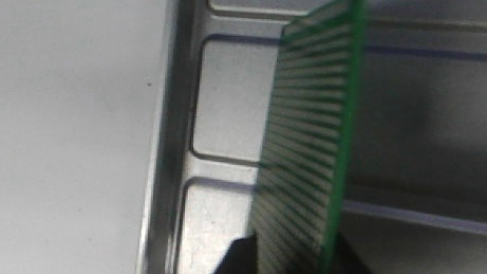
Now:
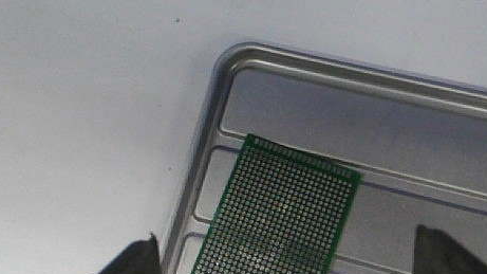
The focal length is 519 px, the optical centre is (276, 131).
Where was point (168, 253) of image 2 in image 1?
[159, 217]
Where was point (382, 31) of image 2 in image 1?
out of view
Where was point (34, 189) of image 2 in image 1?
out of view
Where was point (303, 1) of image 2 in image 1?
out of view
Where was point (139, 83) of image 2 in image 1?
out of view
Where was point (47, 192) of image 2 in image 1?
out of view
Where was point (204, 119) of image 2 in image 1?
out of view
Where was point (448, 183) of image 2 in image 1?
out of view
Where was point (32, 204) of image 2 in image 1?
out of view
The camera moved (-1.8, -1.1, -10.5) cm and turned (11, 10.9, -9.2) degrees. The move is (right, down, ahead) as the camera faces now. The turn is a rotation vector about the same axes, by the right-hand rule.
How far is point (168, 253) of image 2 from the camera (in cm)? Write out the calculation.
Same point in image 1: (159, 217)
Lens distortion: small
Corrected for the turn = (159, 217) rotated by (-11, -10.9, 9.2) degrees = (17, 303)
Shift in x = 17 - 168 = -151 px
Pixels from centre = 17 - 276 = -259 px
Depth = (focal length * move right - pixels from centre * move ahead) / shift = (519 * (-1.8) - (-259) * (-10.5)) / (-151) = (-934.2 - 2719.5) / (-151) = -3653.7 / (-151) = 24.2 cm
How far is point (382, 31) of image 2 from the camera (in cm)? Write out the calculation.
Same point in image 1: out of view, so can't triangulate
Depth by eye ~ 27.0 cm
